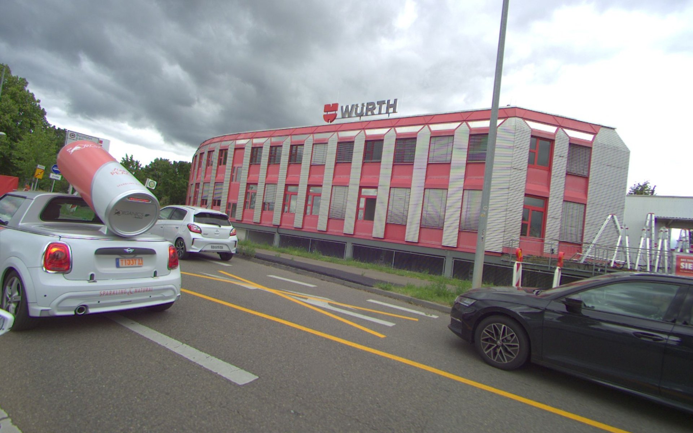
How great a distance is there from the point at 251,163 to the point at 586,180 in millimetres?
22302

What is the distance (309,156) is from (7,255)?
21.4 m

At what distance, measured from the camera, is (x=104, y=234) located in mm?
4034

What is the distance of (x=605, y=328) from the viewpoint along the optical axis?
3.85 metres

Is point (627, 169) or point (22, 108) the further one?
point (22, 108)

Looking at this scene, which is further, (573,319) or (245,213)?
(245,213)

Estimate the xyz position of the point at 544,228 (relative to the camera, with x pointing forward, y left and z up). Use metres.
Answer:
(17.43, -9.60, -0.14)

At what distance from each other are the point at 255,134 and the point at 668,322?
92.6 feet

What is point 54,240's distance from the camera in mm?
3663

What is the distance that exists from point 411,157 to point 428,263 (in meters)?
16.8

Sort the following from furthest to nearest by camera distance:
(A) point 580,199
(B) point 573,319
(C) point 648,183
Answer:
(C) point 648,183
(A) point 580,199
(B) point 573,319

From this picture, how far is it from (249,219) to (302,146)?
23.2 feet

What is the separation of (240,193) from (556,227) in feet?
71.7

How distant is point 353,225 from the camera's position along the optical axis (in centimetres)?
2188

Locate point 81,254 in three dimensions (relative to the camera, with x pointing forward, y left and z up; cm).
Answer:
(373, 279, -29)

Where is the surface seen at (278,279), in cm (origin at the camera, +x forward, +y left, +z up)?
(888, 175, -128)

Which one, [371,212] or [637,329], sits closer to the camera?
[637,329]

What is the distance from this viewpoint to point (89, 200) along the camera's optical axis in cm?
409

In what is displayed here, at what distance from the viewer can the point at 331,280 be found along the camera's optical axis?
31.9 ft

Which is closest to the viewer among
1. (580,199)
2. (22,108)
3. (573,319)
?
(573,319)

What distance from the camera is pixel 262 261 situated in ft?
37.5

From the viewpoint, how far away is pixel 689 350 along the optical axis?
11.1 ft

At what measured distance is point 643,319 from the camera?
12.1 ft
